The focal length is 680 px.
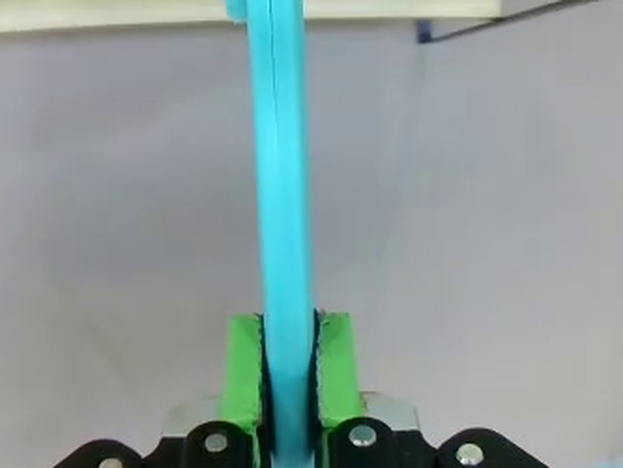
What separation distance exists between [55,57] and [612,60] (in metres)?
0.463

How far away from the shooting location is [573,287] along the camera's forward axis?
0.572m

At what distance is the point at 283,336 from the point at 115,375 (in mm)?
441

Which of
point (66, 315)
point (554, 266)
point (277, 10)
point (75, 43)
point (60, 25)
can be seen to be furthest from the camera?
point (554, 266)

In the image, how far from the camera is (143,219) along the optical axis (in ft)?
1.689

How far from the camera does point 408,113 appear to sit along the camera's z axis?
524 mm

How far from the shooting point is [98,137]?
0.498m

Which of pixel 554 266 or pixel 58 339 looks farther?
pixel 554 266

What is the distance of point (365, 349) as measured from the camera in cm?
55.8

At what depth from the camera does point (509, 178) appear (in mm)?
545

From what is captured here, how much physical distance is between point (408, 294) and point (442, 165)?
108 millimetres

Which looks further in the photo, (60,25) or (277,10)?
(60,25)

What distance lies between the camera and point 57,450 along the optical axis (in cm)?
54.6

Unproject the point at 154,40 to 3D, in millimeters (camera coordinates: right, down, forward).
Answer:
(-118, -145, 490)

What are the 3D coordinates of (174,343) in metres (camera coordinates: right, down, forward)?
(-0.109, 0.090, 0.538)

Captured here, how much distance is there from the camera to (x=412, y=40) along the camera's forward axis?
0.513 metres

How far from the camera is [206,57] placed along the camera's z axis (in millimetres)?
497

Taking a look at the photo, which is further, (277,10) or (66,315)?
(66,315)

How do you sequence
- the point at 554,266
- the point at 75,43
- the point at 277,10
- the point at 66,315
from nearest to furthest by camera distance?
1. the point at 277,10
2. the point at 75,43
3. the point at 66,315
4. the point at 554,266

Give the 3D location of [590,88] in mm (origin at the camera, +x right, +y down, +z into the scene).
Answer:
(240, -118, 539)

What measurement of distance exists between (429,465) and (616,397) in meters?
0.581

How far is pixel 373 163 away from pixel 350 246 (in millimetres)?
67

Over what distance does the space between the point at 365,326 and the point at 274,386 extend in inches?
16.67
